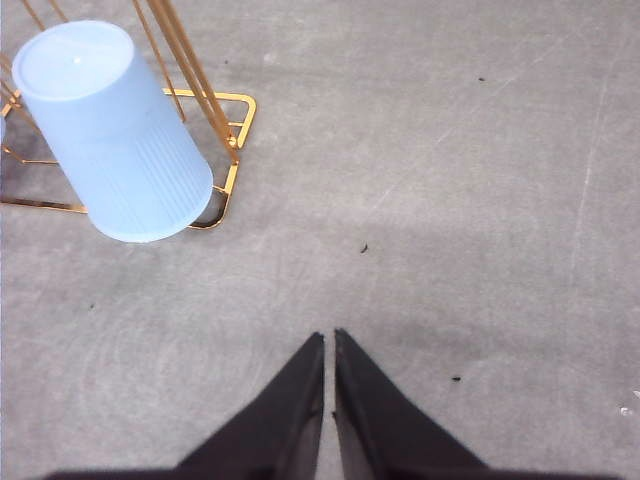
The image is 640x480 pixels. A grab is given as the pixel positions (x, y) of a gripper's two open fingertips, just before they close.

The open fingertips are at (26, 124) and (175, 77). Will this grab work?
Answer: Yes

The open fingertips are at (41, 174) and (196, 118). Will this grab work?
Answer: No

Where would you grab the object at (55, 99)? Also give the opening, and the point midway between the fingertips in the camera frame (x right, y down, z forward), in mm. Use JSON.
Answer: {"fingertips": [[29, 157], [173, 68]], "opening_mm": 85, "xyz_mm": [-116, -66, 235]}

